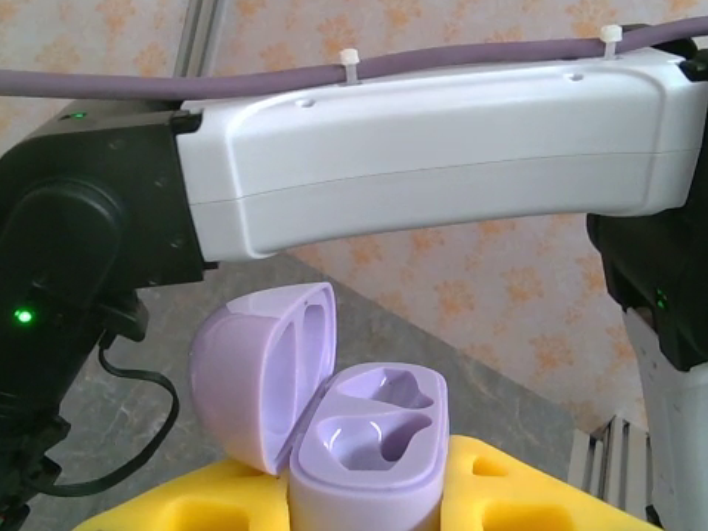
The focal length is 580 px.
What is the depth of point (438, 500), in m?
0.07
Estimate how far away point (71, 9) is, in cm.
65.4
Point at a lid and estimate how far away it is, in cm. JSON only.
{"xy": [263, 352], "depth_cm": 7.0}
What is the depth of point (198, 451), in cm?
46.1
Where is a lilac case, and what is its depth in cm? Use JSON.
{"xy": [358, 434], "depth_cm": 8.2}
